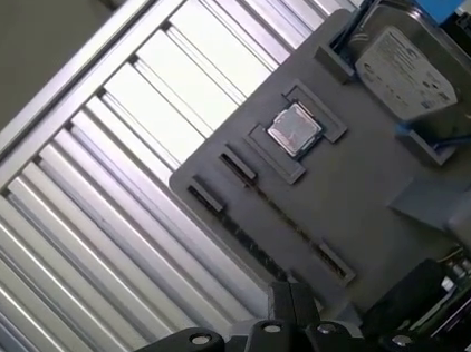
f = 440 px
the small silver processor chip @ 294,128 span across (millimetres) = 34
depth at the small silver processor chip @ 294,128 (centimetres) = 35
